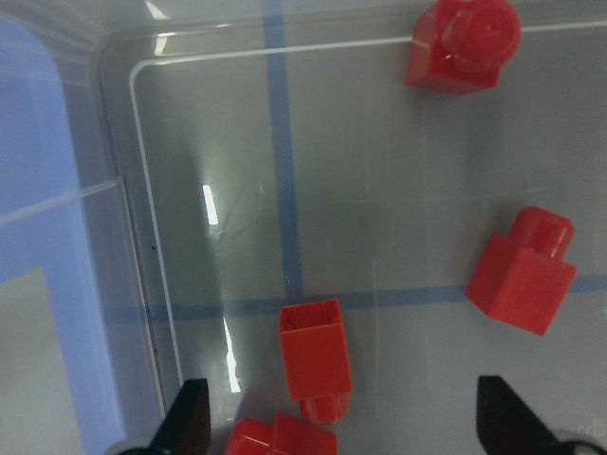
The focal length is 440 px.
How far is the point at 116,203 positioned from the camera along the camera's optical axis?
22.3 cm

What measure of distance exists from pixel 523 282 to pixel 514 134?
0.249ft

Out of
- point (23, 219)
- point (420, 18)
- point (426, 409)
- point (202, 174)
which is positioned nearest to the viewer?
point (23, 219)

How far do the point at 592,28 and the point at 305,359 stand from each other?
211 mm

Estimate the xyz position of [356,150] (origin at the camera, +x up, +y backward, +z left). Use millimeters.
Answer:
(40, -224, -25)

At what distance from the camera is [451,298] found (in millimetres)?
242

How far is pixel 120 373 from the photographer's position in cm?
22.6

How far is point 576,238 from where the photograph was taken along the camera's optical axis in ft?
0.772

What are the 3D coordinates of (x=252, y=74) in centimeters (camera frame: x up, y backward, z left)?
(7.6, -21.5, 2.6)

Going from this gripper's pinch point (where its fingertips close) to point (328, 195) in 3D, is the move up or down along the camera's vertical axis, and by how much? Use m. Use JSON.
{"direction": "up", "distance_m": 0.075}

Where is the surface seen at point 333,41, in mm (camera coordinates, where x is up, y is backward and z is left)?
(91, -212, -13)

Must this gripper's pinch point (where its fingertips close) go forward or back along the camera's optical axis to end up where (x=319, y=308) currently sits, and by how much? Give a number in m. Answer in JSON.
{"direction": "forward", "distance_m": 0.068}

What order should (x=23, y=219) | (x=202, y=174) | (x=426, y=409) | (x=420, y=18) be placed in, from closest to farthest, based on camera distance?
(x=23, y=219)
(x=420, y=18)
(x=202, y=174)
(x=426, y=409)

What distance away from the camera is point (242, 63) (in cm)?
21.4

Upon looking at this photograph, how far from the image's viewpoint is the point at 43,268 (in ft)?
0.547

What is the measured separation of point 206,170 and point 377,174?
0.088 m

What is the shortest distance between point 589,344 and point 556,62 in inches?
6.17

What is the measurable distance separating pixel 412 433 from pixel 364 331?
0.237 feet

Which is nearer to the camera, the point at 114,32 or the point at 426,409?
the point at 114,32

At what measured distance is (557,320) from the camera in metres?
0.246

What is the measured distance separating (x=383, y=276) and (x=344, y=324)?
35mm

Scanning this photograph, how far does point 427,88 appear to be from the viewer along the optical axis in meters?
0.217

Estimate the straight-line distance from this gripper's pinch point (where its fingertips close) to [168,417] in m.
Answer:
0.064

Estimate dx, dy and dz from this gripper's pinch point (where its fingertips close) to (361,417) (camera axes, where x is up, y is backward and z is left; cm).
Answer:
(-5.3, -9.7, -2.0)

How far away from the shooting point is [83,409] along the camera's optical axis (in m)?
0.187

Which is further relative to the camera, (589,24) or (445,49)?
(589,24)

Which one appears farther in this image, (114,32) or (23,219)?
(114,32)
